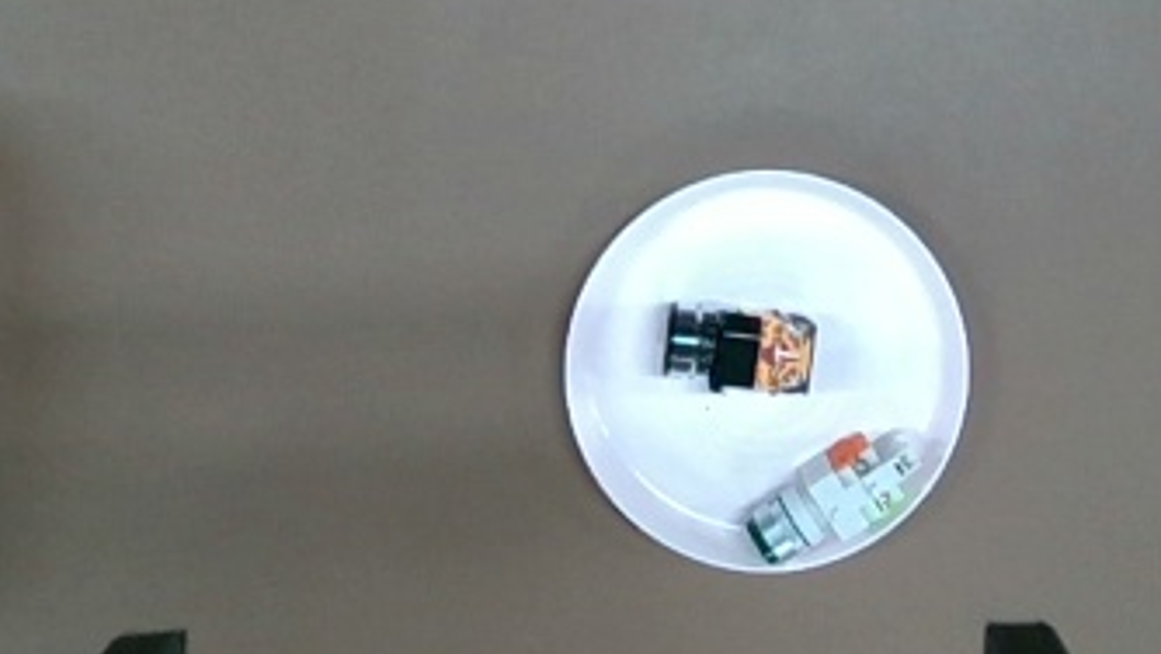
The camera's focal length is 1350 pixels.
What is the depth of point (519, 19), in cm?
62.7
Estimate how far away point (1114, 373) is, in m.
0.630
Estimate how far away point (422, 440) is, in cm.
63.2
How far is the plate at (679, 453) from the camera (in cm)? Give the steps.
Real size ~ 18.6 cm
Edges: (564, 372), (968, 372)
Size in pixels = 968 - 564 = 404 px
Distance from the camera = focal length * real size / size in pixels = 1350 * 18.6 / 404 = 62.2 cm
